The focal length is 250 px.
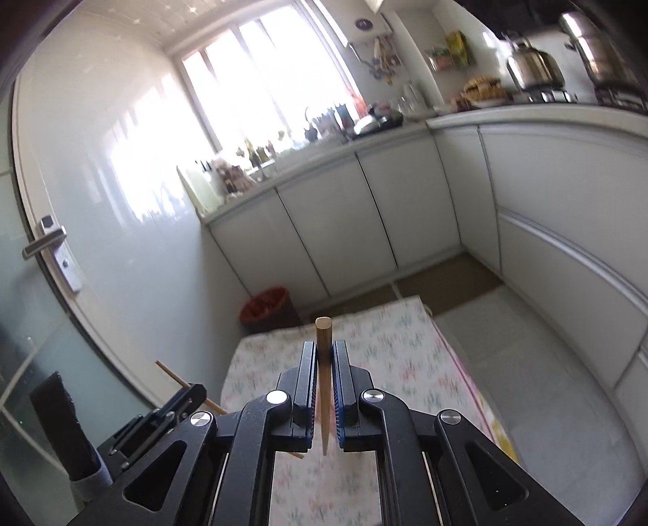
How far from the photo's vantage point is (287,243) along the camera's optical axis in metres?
1.200

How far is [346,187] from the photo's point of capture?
108.6 centimetres

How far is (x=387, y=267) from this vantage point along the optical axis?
1.303m

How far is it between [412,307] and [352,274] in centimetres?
64.1

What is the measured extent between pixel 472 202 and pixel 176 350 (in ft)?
4.256

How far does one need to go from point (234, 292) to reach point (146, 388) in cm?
81.2

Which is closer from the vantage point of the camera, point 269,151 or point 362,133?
point 362,133

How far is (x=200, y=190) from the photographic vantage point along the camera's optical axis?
1.116 m

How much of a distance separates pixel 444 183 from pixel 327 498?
1320 millimetres

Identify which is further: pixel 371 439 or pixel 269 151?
pixel 269 151

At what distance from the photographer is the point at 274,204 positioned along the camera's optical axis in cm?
110.3

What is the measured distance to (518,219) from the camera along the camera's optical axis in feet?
2.143

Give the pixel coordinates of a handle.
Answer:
(45, 239)

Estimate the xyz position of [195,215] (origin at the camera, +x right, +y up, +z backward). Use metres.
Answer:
(-0.627, 0.334, -1.054)

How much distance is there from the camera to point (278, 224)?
1.151 meters

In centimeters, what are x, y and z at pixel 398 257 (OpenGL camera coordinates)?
(38.7, 14.3, -127.8)

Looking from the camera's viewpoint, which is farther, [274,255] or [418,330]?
[274,255]

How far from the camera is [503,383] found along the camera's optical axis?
63.1 centimetres
